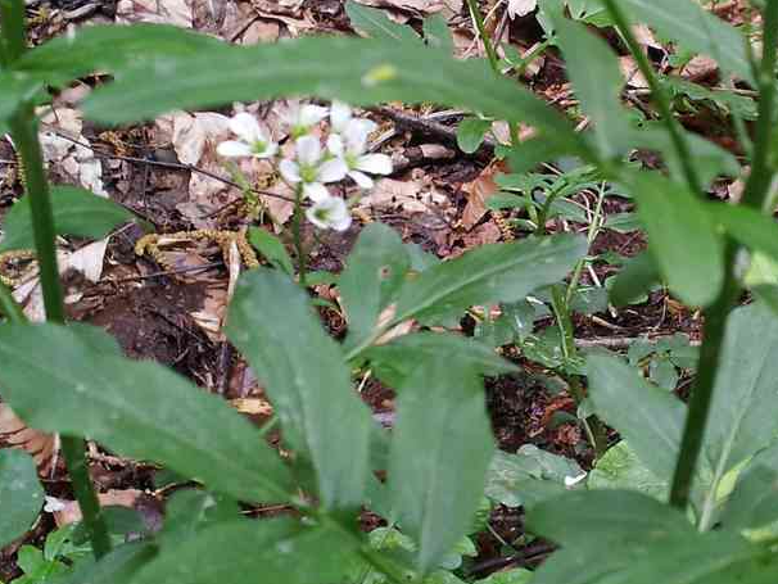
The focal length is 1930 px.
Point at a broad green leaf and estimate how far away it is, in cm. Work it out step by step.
Pixel: (311, 80)
Edge pixels: (9, 108), (568, 125)
Apparent span = sqrt((568 - 9)^2 + (125 - 108)^2) = 559 px
True span: about 5.4 cm
Depth = focal length * true span / apparent span = 1930 * 5.4 / 559 = 18.6 cm
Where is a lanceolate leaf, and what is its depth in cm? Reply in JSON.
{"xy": [127, 408], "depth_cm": 20.9}
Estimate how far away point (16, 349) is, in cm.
20.9
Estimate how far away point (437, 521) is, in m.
0.221
